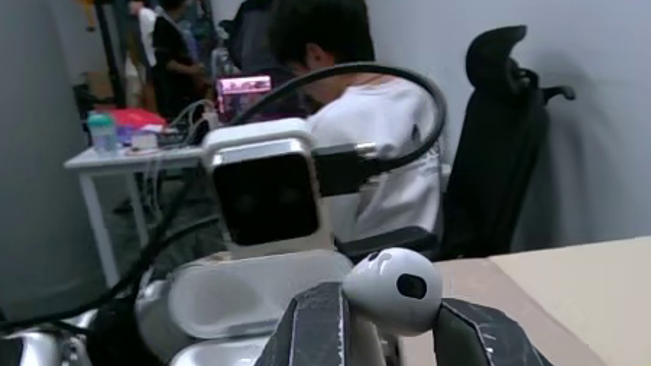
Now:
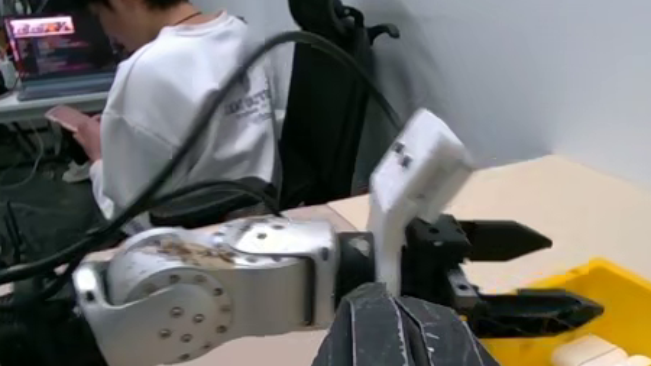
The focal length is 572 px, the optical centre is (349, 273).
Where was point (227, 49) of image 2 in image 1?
[403, 107]
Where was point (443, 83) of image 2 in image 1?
[619, 145]
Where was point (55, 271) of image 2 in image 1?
moved
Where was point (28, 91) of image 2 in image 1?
hidden
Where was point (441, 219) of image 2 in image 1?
moved
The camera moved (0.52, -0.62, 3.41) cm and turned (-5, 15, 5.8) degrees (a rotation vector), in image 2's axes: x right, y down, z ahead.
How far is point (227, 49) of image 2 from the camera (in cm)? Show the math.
In image 1: (403, 107)
Lens distortion: small
Without the rotation = (403, 107) rotated by (5, -15, -5.8) degrees = (231, 51)
Disparity in x = 231 - 227 = 4 px, too small to triangulate
Estimated depth ≈ 112.4 cm
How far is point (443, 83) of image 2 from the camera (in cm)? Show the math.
In image 1: (619, 145)
Lens distortion: small
Without the rotation = (619, 145) rotated by (5, -15, -5.8) degrees = (441, 86)
Disparity in y = 86 - 83 = 3 px, too small to triangulate
Estimated depth ≈ 110.5 cm
